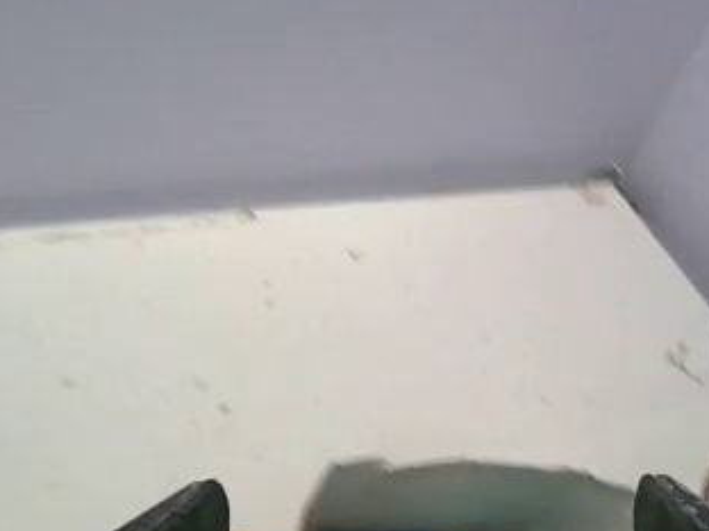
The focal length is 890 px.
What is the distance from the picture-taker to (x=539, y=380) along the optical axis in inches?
30.23

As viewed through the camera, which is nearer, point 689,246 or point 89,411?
point 89,411

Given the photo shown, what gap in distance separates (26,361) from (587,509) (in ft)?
1.421

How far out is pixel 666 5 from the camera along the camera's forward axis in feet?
2.938

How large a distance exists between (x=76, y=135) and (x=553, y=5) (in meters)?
0.436

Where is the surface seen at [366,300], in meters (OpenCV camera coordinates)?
(0.012, 0.032, 0.784)

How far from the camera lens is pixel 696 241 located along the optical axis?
0.985 meters

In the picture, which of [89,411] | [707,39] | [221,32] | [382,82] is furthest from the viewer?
[707,39]

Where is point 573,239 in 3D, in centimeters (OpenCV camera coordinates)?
(23.4, -2.8, 93.1)

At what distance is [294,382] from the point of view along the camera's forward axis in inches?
27.54

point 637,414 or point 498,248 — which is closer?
point 637,414

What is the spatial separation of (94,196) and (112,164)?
0.035 meters

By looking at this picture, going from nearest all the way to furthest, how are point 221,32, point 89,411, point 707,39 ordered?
point 89,411, point 221,32, point 707,39

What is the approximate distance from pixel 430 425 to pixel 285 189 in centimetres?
28.2

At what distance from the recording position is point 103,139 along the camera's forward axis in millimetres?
742

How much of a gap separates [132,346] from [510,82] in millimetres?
445

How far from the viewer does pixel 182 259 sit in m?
0.766

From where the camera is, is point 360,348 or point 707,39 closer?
point 360,348

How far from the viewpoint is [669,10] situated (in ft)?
2.962

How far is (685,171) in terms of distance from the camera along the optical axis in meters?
0.992

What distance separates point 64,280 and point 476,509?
17.58 inches

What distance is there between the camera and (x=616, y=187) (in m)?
1.067

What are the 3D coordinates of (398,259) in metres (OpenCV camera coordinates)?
(0.043, -0.005, 0.833)
